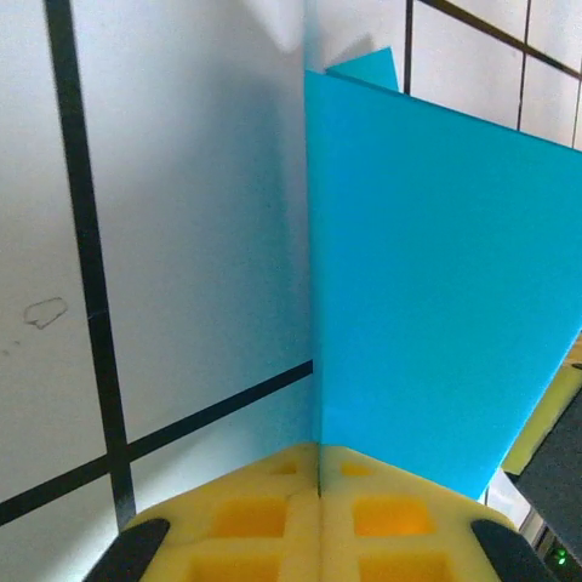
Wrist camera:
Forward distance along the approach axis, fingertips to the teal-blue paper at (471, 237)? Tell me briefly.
0.9 inches ahead.
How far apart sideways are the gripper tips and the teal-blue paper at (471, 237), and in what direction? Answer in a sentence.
It's 1.2 inches to the right.
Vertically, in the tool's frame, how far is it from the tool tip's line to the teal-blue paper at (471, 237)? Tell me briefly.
1.5 inches up.
